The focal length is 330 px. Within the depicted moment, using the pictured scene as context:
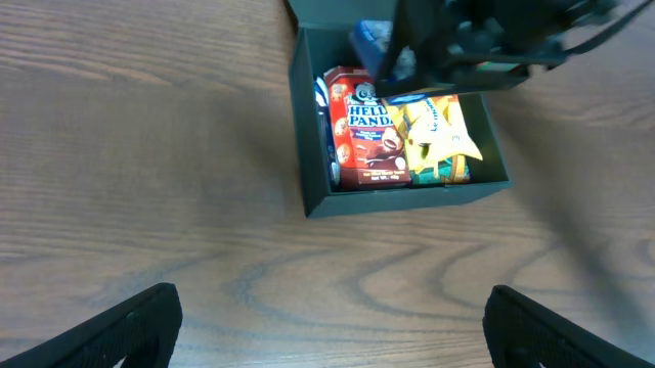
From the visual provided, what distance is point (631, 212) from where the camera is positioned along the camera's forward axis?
1.574ft

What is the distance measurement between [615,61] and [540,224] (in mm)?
397

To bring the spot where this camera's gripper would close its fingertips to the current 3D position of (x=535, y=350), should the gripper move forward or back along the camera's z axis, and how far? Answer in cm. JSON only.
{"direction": "back", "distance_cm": 2.3}

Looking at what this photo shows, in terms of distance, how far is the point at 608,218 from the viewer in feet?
1.523

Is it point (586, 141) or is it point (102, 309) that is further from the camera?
point (586, 141)

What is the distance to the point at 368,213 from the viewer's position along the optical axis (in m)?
0.371

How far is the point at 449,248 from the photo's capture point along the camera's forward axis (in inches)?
15.09

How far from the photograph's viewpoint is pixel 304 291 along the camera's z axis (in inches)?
12.87

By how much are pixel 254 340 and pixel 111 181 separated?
202 mm

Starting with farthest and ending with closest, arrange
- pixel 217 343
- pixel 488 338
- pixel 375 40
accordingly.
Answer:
1. pixel 217 343
2. pixel 375 40
3. pixel 488 338

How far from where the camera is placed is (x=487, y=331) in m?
0.094

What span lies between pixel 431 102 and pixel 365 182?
0.340 ft

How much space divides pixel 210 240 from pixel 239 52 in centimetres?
22.6

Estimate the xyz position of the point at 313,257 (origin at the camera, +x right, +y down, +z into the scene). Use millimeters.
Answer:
(-17, 74, 340)

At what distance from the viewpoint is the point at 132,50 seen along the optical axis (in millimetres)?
362

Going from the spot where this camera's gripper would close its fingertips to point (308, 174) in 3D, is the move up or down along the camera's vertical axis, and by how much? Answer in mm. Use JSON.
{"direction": "up", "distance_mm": 44}

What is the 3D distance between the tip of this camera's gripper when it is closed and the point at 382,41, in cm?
23.3

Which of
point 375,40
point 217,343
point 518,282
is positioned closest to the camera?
point 375,40

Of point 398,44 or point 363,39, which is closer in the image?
point 398,44

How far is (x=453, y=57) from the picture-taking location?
0.168 metres

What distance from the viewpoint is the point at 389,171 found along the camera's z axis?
1.120 feet

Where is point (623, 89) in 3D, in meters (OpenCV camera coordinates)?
(0.510, -0.166, 0.571)

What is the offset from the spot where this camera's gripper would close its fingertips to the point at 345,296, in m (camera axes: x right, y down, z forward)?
(0.016, 0.080, 0.240)

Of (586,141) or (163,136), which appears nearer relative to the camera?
(163,136)

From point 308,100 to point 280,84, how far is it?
9.1cm

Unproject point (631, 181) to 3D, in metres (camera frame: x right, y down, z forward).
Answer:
(0.459, -0.005, 0.501)

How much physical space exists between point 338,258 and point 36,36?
15.27 inches
